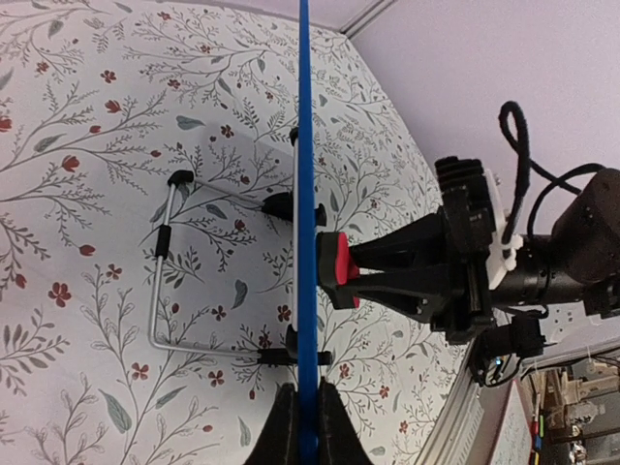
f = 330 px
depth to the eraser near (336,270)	9 inches
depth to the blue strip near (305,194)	4 inches
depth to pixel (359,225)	17 inches
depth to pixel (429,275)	8 inches
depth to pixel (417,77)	27 inches
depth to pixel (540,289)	8 inches
